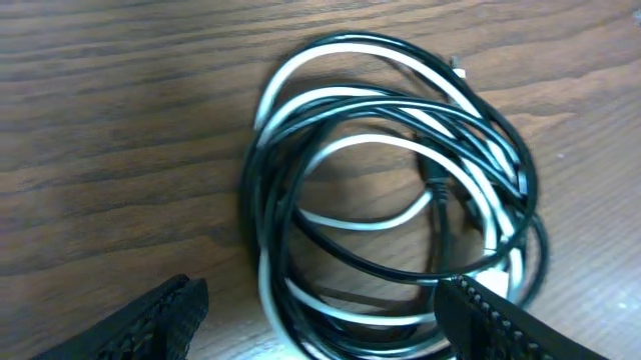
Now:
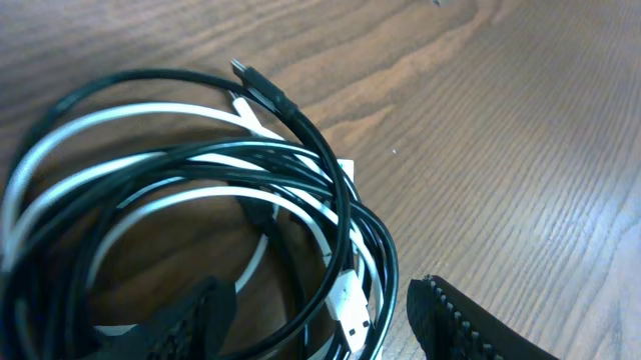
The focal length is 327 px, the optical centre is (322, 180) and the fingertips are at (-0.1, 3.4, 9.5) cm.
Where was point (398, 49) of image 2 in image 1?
[591, 61]
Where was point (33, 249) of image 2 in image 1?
[285, 135]
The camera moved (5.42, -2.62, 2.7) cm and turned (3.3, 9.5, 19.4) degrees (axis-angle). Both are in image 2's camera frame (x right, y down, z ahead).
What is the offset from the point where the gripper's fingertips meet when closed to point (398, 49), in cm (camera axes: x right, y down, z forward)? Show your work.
In image 1: (591, 61)
Lens distortion: small
With the camera's turn undone = (591, 61) rotated by (-3.3, -9.5, -19.4) degrees = (463, 28)
Parallax in x = 463 − 398 = 65 px
Pixels from centre = 463 − 322 = 141 px
Depth = (focal length × move right − pixels from centre × move ahead) / parallax = (327 × 5.42 − 141 × 2.7) / 65 = (1772.34 − 380.7) / 65 = 1391.64 / 65 = 21.4 cm
Right of the camera = (x − centre x) × depth / focal length = (398 − 322) × 21.4 / 327 = 5.0 cm
Down from the camera = (y − centre y) × depth / focal length = (49 − 180) × 21.4 / 327 = -8.6 cm
From the fingertips = (right, down, depth) − fingertips = (5.0, -8.6, 21.4) − (-0.1, 3.4, 9.5) = (5.1, -12.0, 11.9) cm
Would the fingertips close on that exact spot? no
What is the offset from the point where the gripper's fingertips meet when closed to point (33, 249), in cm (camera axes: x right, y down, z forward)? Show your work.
In image 1: (285, 135)
Lens distortion: small
With the camera's turn undone = (285, 135) rotated by (-3.3, -9.5, -19.4) degrees = (220, 177)
Parallax in x = 220 − 33 = 187 px
Pixels from centre = 220 − 322 = -102 px
Depth = (focal length × move right − pixels from centre × move ahead) / parallax = (327 × 5.42 − (-102) × 2.7) / 187 = (1772.34 − (-275.4)) / 187 = 2047.74 / 187 = 11.0 cm
Right of the camera ≈ -9.9 cm
Down from the camera ≈ 2.3 cm
From the fingertips = (right, down, depth) − fingertips = (-9.9, 2.3, 11.0) − (-0.1, 3.4, 9.5) = (-9.8, -1.1, 1.5) cm
Would the fingertips close on that exact spot? no
